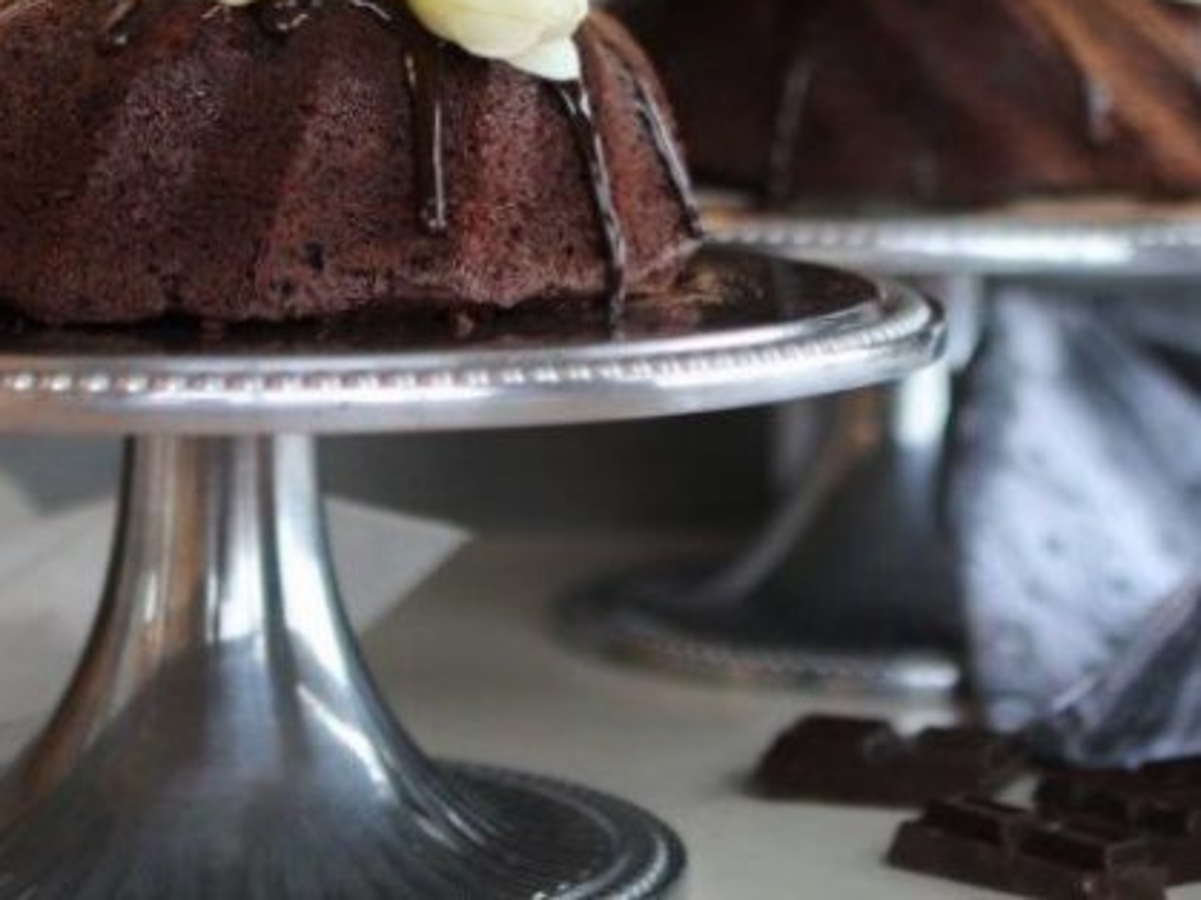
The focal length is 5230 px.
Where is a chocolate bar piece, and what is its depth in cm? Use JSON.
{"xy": [884, 763], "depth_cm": 135.1}
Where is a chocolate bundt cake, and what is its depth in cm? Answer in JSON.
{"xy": [219, 147], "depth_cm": 115.0}
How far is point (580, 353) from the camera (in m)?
1.089
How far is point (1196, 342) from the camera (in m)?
1.611
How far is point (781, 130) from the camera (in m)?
1.493
